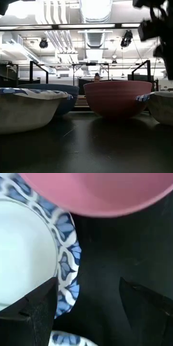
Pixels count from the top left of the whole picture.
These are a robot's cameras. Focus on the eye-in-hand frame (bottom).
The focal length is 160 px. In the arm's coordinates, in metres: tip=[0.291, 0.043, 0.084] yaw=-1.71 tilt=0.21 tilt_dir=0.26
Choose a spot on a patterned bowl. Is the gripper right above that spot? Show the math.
Patterned bowl: pixel (2, 255)
Going straight down, the gripper lands at: (93, 264)
Gap right in the image ~ -0.112 m
Gap up in the image ~ 0.011 m
Image right, in the arm's axes = (cos(yaw), sin(yaw)) = (cos(-1.71), sin(-1.71)) = (-0.139, -0.990)
Image up, in the arm's axes = (-sin(yaw), cos(yaw)) = (0.990, -0.139)
Move = gap right * image right + gap up * image up = -0.112 * (-0.139, -0.990) + 0.011 * (0.990, -0.139) = (0.026, 0.109) m
Target = tip + move = (0.291, 0.043) + (0.026, 0.109) = (0.317, 0.152) m
Length of the move = sqrt(0.026**2 + 0.109**2) = 0.112 m
Lined up (within 0.02 m)? 0.112 >= 0.02, so no
